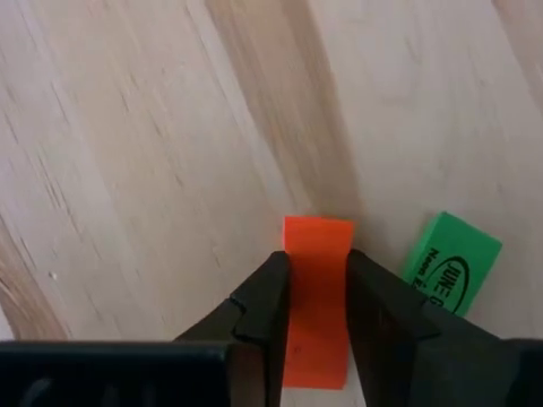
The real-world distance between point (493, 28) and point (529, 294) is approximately 7.5 centimeters.
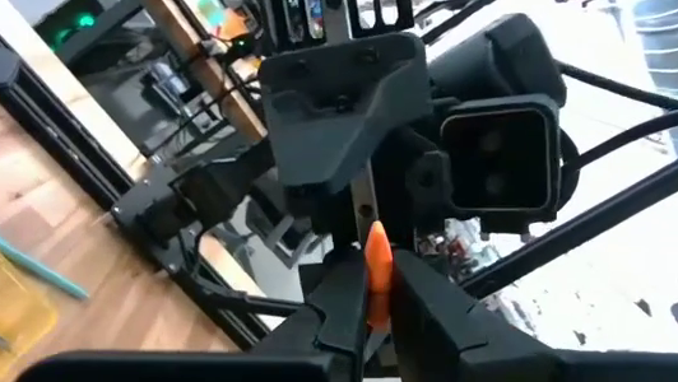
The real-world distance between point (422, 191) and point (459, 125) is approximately 3.4 centimeters.
